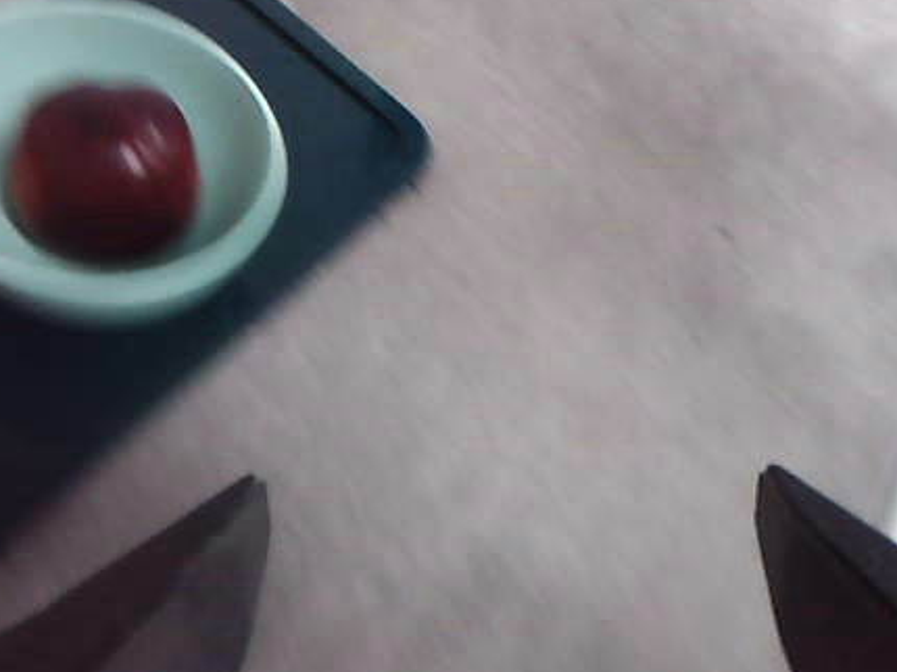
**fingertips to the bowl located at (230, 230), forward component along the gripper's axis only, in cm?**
roughly 22.5 cm

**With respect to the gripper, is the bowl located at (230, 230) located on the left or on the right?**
left

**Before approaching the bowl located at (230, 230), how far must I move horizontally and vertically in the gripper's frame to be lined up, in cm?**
10.5 cm to the left / 3.6 cm down

